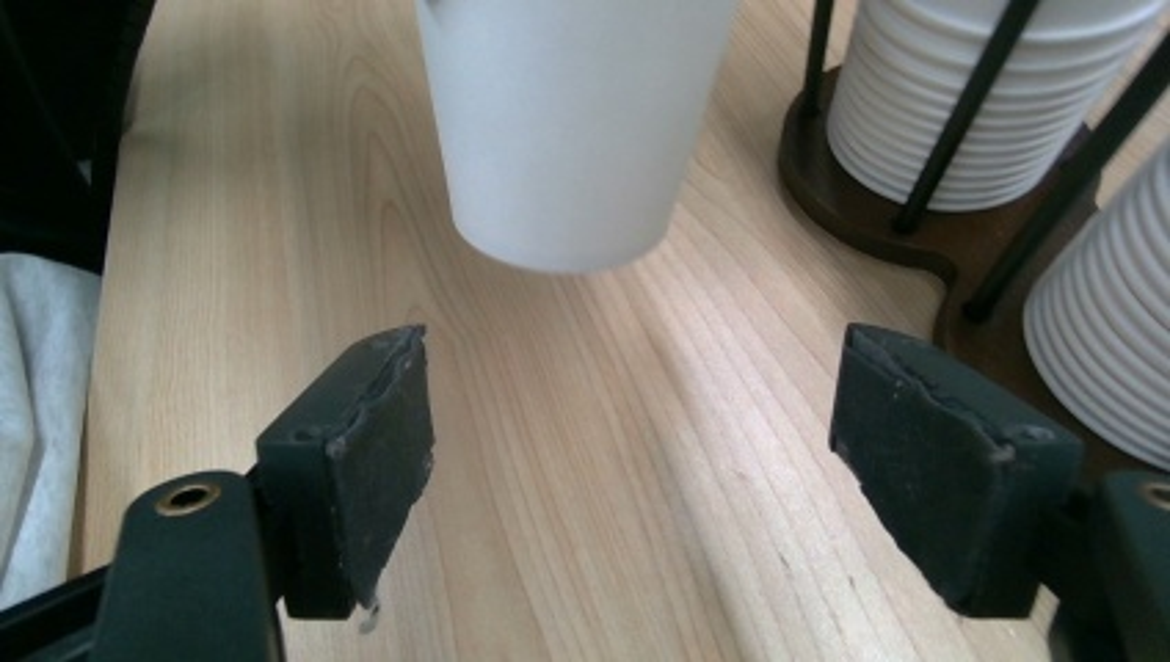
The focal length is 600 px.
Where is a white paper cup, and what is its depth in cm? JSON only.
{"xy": [569, 81], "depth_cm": 10.5}
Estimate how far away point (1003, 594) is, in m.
0.07
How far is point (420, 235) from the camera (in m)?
0.24
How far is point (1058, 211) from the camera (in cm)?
14.3
